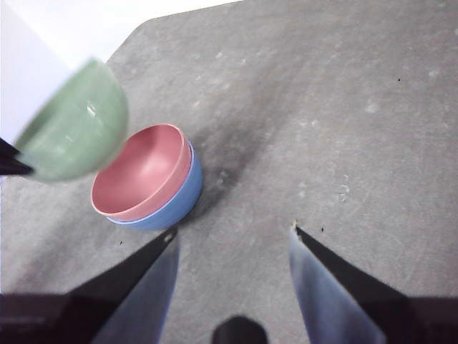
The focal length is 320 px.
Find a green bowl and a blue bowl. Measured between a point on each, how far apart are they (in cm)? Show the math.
Green bowl: at (75, 135), depth ≈ 31.7 cm
Blue bowl: at (180, 204), depth ≈ 39.3 cm
Gap across the image ≈ 11.7 cm
Depth gap = 39.3 - 31.7 = 7.6 cm
Total distance = √(gap across the image² + depth gap²) = √(11.7² + 7.6²) = 14.0 cm
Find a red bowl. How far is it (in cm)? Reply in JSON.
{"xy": [148, 172], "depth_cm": 49.6}
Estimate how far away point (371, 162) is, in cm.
38.7
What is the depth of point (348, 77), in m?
0.483
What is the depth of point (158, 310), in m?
0.103
